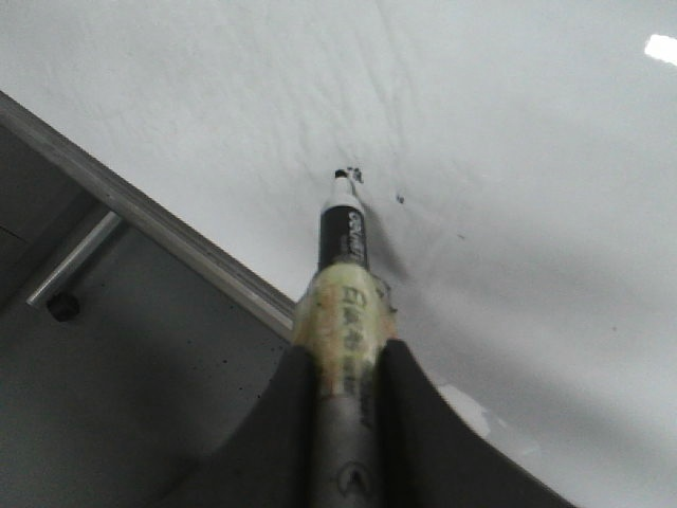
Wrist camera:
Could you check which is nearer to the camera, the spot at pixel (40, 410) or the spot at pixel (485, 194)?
The spot at pixel (485, 194).
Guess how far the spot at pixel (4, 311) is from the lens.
124.9 cm.
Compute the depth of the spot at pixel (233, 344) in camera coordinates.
114.8 cm.
